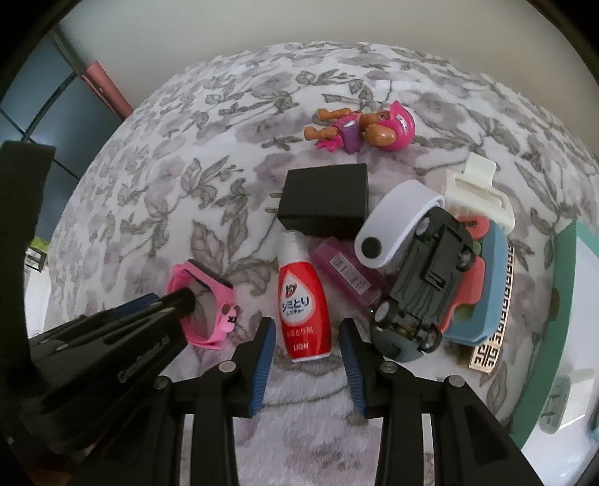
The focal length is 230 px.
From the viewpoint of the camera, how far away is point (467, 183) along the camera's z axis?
0.371 ft

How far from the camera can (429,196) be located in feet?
0.31

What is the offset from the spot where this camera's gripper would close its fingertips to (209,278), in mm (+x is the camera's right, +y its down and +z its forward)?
(-61, -27, 8)

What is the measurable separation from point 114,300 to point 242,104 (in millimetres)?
276

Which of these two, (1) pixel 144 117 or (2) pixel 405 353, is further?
(1) pixel 144 117

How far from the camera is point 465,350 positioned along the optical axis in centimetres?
10.3

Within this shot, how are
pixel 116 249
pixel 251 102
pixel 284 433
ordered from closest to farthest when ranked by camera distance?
pixel 284 433
pixel 116 249
pixel 251 102

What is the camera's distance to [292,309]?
117 mm

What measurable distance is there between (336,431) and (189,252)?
167mm

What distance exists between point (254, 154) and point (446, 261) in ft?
0.58

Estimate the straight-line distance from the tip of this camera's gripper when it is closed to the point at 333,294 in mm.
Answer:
25

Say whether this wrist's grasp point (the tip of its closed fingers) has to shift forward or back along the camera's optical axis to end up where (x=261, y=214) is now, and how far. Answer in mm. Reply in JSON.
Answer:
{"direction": "forward", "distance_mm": 36}

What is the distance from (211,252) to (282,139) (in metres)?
0.12

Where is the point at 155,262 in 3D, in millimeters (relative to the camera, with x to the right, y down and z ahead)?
(-133, -1, 177)

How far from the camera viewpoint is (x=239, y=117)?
0.728 ft

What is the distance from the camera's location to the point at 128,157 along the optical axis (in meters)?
0.28

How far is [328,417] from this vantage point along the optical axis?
111mm

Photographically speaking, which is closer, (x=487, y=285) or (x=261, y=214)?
(x=487, y=285)

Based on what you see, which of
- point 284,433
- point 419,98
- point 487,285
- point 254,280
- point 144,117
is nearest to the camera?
point 487,285

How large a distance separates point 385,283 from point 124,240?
10.45 inches

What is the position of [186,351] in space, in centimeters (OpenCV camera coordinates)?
(-8.5, 6.4, 14.3)

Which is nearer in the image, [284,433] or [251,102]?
[284,433]

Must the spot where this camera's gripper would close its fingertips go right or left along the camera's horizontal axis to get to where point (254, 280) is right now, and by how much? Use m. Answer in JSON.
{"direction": "left", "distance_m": 0.034}

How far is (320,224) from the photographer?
127 mm

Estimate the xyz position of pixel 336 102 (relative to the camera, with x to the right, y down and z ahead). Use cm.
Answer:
(3.4, -16.6, 19.3)

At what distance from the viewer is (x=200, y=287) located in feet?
0.52

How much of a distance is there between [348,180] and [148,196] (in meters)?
0.23
